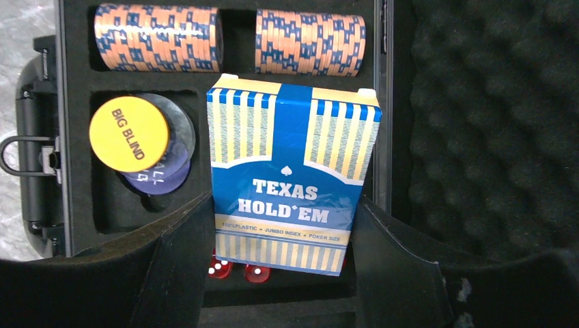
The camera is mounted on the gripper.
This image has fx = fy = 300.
How wide is the yellow button near (129,128) from the gripper's point of view? Answer in inches. Answer in a sentence.
I'd estimate 1.9 inches.
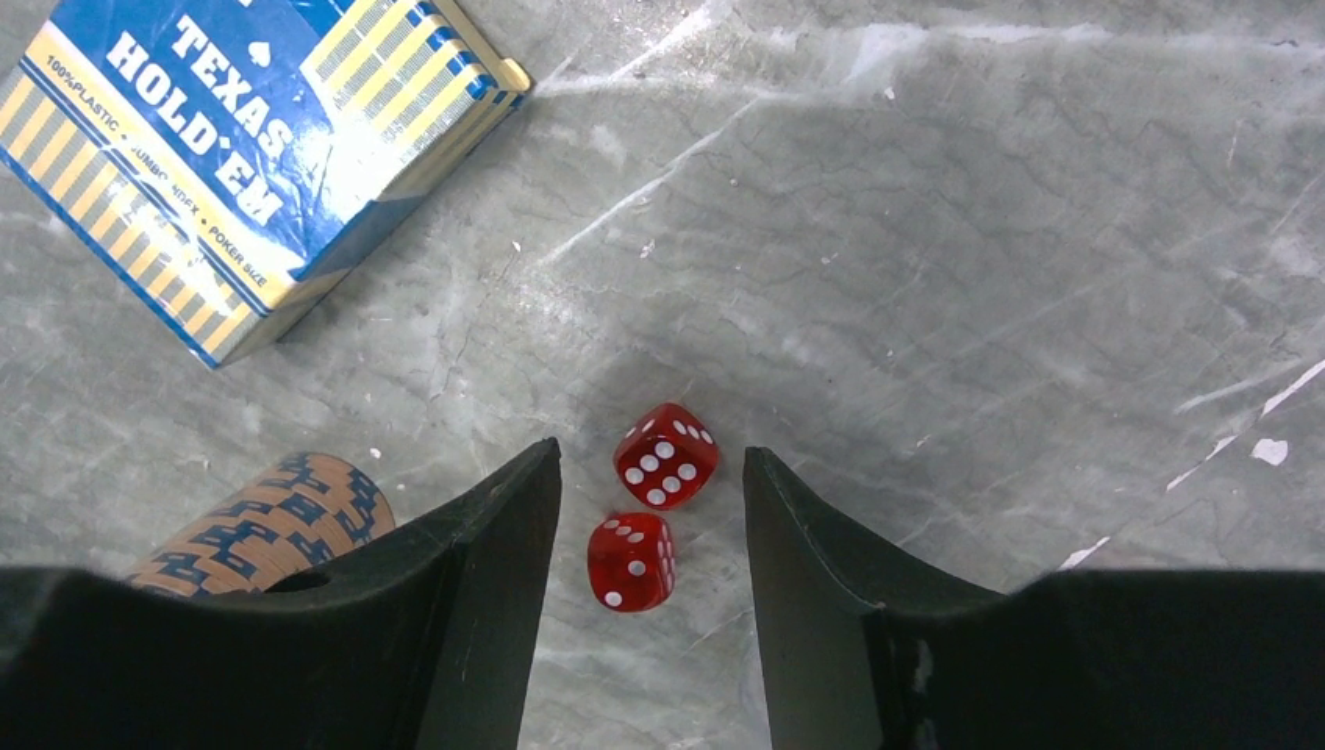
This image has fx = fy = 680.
How wide is the die near (664,460) from the gripper's point of view? Answer in inches. Answer in a sentence.
I'd estimate 0.9 inches.
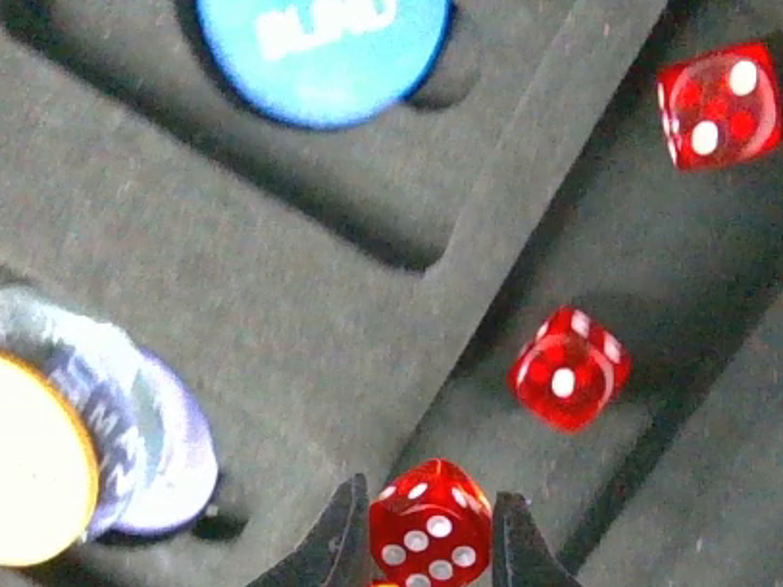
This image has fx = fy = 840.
How wide is the red die near (718,91) from the gripper's point of view? Answer in inches. Answer in a sentence.
I'd estimate 0.7 inches.
